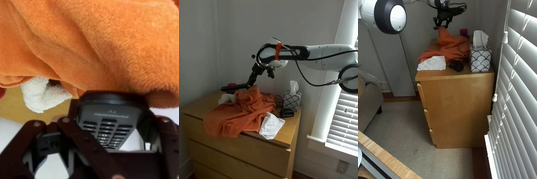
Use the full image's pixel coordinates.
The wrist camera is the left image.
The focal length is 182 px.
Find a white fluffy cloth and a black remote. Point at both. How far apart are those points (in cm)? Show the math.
White fluffy cloth: at (43, 95), depth ≈ 37.1 cm
Black remote: at (107, 111), depth ≈ 13.1 cm
Gap in the image plane ≈ 8.2 cm
Depth gap = 37.1 - 13.1 = 24.0 cm
Distance = √(gap in the image plane² + depth gap²) = √(8.2² + 24.0²) = 25.4 cm
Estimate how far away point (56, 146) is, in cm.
11.8
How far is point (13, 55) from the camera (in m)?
0.281
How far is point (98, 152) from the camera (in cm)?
8.7
